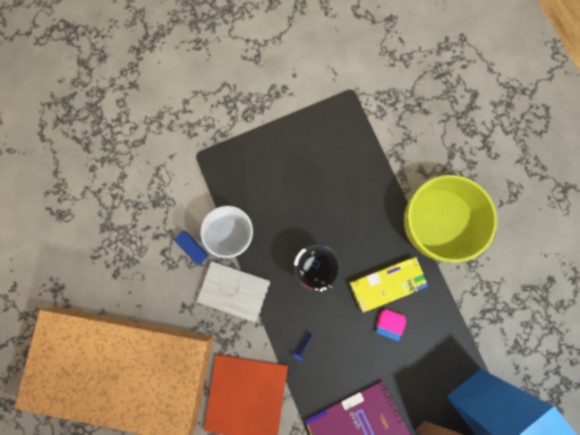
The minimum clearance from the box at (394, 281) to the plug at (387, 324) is 0.8 centimeters.
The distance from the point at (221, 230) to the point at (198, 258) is 5.0 centimeters.
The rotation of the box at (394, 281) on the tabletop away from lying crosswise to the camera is 21°.
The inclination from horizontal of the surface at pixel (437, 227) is 0°.
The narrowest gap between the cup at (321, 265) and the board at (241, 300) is 4.4 centimeters.
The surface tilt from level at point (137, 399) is 0°.
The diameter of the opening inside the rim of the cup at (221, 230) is 6.3 centimeters.
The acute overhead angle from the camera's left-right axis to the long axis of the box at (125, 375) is 10°.
